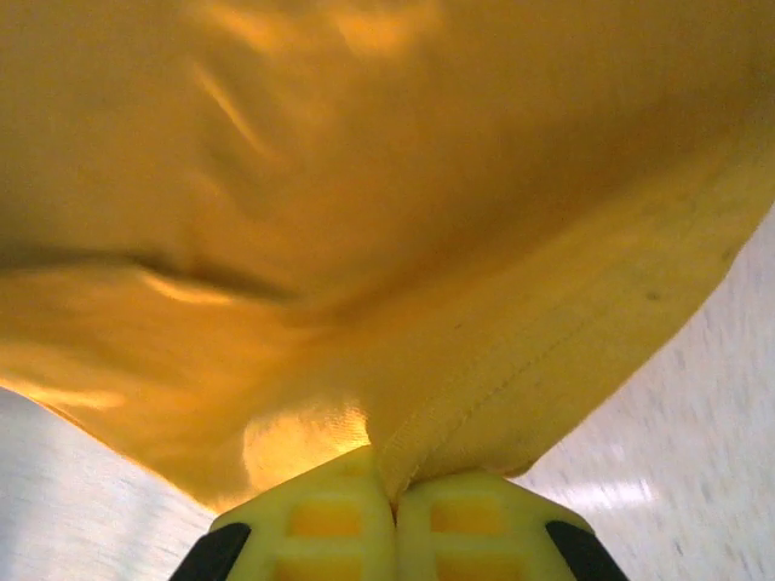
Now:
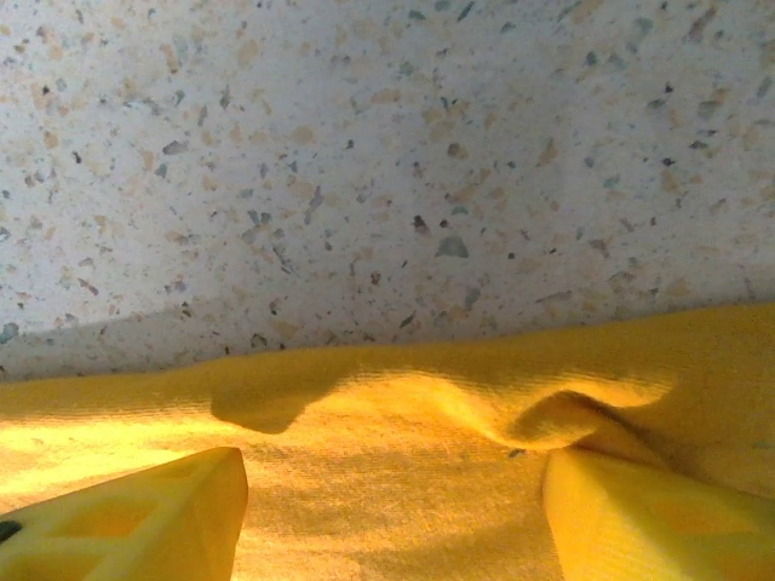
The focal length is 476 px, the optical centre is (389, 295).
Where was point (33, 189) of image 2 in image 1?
out of view
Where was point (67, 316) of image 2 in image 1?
out of view
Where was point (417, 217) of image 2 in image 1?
out of view
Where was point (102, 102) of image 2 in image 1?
out of view
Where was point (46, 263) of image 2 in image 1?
out of view
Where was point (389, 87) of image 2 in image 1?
out of view
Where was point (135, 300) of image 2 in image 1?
out of view
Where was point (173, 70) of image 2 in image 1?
out of view
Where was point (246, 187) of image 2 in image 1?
out of view
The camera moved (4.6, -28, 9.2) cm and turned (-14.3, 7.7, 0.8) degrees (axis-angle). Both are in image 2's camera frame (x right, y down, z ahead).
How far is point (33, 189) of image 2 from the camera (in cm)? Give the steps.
Match in image 1: out of view, so can't triangulate
Depth ≈ 9.4 cm
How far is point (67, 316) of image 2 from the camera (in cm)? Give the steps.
Match in image 1: out of view, so can't triangulate
Depth ≈ 10.2 cm
